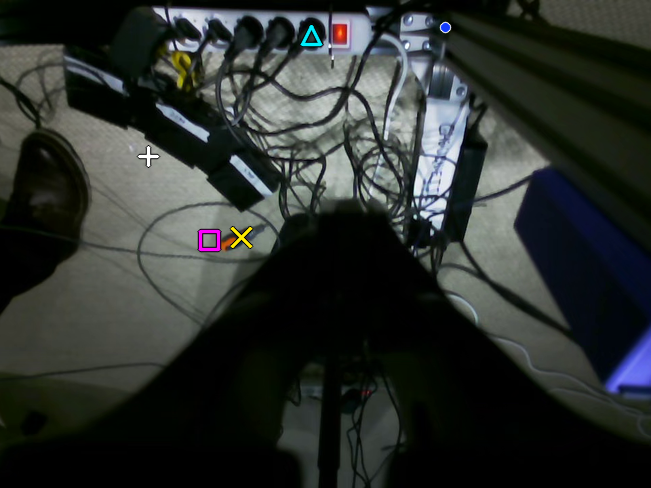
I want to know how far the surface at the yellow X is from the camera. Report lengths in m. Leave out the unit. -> 0.791
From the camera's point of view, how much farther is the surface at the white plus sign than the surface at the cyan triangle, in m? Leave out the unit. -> 0.241
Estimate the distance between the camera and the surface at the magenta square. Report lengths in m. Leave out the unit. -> 0.810
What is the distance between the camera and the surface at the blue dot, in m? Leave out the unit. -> 0.414
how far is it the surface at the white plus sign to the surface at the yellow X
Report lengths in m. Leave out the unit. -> 0.229
